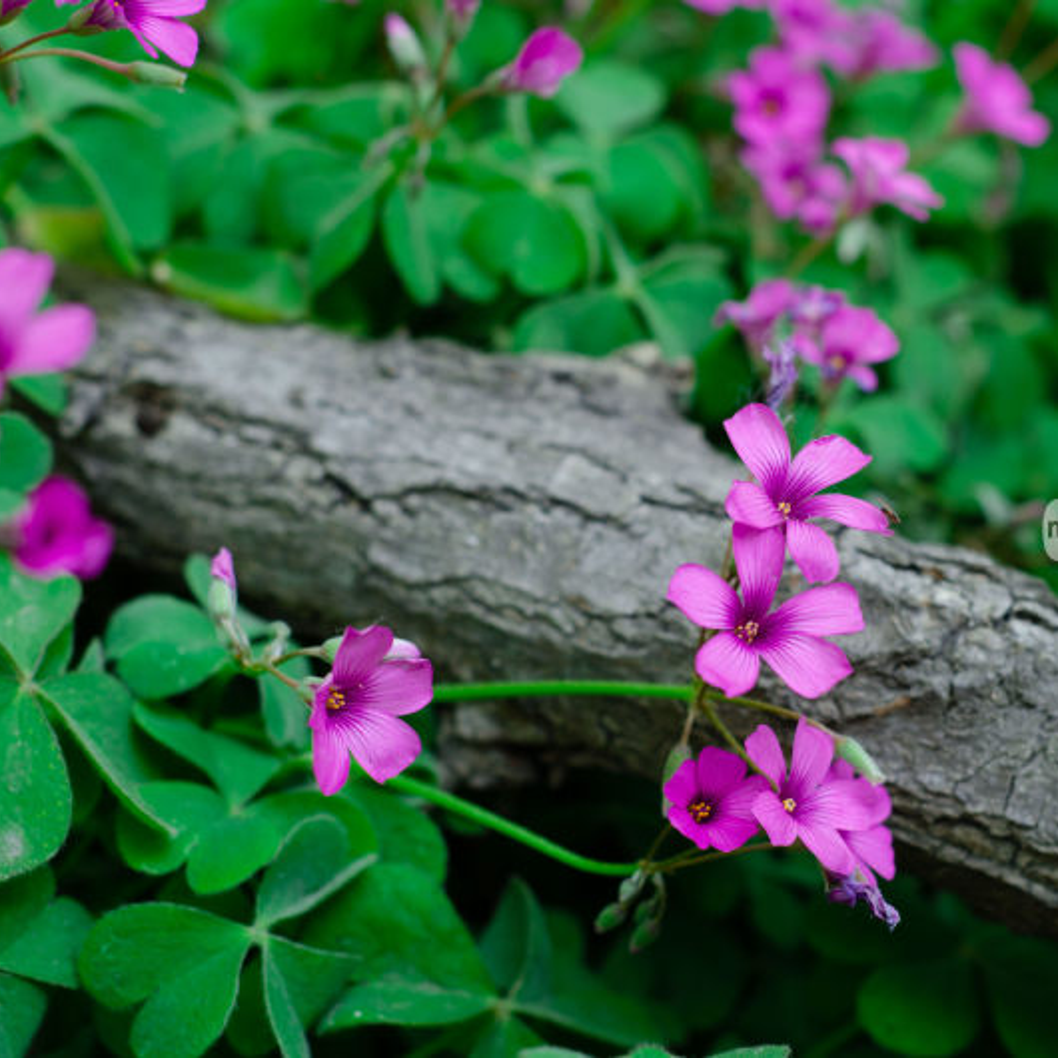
Query: What depth does the camera see the thin green stem @ (559, 689) at, in inches? No need to be exact. Reply in plain English.
Result: Maybe 10 in.
Query: So is the cluster of pink flowers @ (793, 659) further from the camera than 4.6 in, would you say? Reply YES or NO.
Result: YES
Query: The pink flower @ (765, 625) is how far from the camera, in inches? No need to be exact. Reply in plain English.
Result: Its depth is about 9 in.
Query: At what distance from the camera does point (428, 468) appear, in inches? No need to be exact. Reply in plain English.
Result: It's about 11 in away.
Query: Can you tell if point (412, 210) is closer to the camera than the fallen tree log? Reply YES or NO.
Result: NO
Query: Please tell me whether point (997, 805) or point (166, 258) is farther from the camera. Reply in plain English.
Result: Looks like point (166, 258).
Query: The cluster of pink flowers @ (793, 659) to point (166, 258), how far, in inches? No need to be exact. Reply in plain English.
Result: ~6 in
